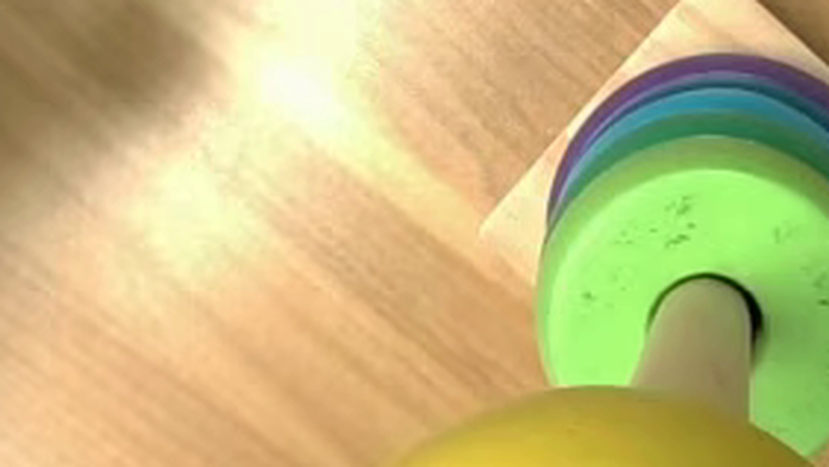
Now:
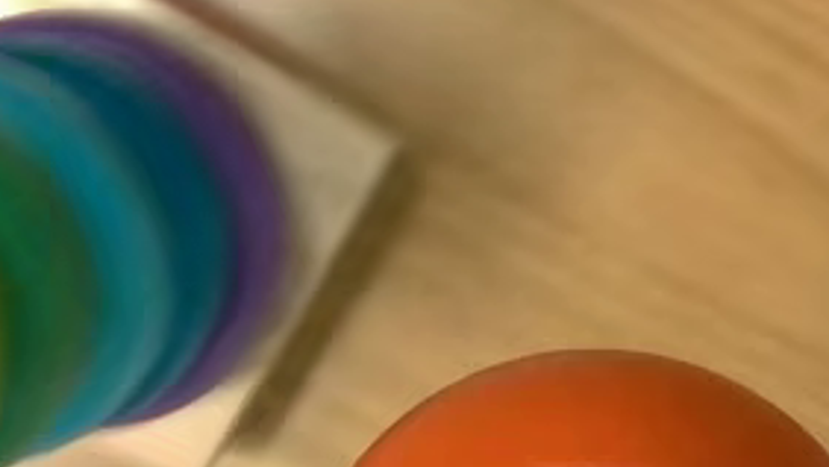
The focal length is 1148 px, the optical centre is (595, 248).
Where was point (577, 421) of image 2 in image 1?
moved
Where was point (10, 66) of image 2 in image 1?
[804, 114]
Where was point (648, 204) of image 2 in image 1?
out of view
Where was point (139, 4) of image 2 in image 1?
[810, 58]
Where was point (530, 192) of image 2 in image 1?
out of view
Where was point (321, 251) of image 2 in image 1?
out of view
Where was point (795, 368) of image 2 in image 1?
out of view
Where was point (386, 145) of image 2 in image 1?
out of view
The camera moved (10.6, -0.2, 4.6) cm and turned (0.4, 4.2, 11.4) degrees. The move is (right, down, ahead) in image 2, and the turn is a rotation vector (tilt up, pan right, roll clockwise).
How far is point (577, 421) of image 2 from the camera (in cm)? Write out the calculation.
In image 1: it moved, so can't triangulate
Depth by eye ~ 7.7 cm
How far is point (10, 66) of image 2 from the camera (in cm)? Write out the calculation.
In image 1: (804, 114)
Lens distortion: small
With the camera's turn undone = (804, 114) rotated by (-0.4, -4.2, -11.4) degrees = (689, 93)
Parallax in x = 689 - 10 = 679 px
Pixels from centre = 689 - 595 = 94 px
Depth = (focal length * move right - pixels from centre * move ahead) / parallax = (1148 * 10.6 - 94 * 4.6) / 679 = (12168.8 - 432.4) / 679 = 11736.4 / 679 = 17.3 cm
